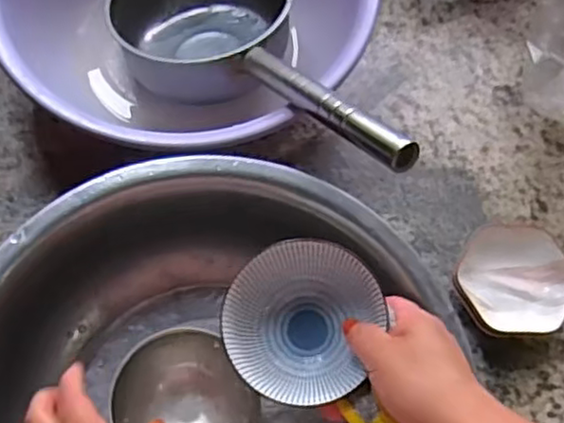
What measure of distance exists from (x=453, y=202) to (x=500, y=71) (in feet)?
0.52

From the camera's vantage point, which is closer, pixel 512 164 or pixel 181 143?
pixel 181 143

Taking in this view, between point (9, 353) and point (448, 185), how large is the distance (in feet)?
1.39

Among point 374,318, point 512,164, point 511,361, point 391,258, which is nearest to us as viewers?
point 374,318

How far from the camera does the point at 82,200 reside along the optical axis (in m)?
0.52

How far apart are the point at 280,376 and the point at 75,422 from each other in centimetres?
13.8

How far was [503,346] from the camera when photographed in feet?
2.00

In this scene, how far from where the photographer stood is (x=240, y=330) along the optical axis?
0.47 meters

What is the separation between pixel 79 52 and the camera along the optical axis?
67.2cm

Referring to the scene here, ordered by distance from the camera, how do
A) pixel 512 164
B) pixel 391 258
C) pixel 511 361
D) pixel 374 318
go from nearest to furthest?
pixel 374 318 < pixel 391 258 < pixel 511 361 < pixel 512 164

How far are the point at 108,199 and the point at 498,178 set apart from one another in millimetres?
376

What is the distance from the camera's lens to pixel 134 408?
0.53 meters

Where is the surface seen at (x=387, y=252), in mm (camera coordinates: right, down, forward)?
(80, 32, 522)

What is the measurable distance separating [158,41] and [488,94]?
1.109 feet

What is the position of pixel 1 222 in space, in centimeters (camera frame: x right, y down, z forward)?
(-25.7, 1.1, 61.4)

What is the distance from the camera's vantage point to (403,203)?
65.4 centimetres

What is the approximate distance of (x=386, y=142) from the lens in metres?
0.47

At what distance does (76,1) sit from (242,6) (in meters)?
0.17

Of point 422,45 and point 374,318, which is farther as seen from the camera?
point 422,45

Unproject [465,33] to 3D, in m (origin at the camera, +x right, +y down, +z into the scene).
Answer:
(0.192, -0.185, 0.736)

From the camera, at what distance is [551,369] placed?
0.60m

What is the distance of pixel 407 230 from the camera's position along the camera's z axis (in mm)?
644

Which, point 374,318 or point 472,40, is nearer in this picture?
point 374,318
